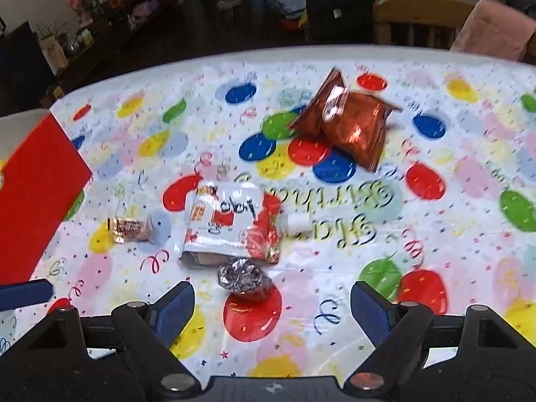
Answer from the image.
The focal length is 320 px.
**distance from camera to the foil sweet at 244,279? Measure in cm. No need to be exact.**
Roughly 22 cm from the viewpoint.

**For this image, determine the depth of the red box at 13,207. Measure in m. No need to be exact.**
About 0.26 m.

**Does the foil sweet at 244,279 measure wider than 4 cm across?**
No

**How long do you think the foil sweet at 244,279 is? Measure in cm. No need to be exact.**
close to 4 cm

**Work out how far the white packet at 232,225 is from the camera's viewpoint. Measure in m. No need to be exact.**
It's about 0.25 m away.

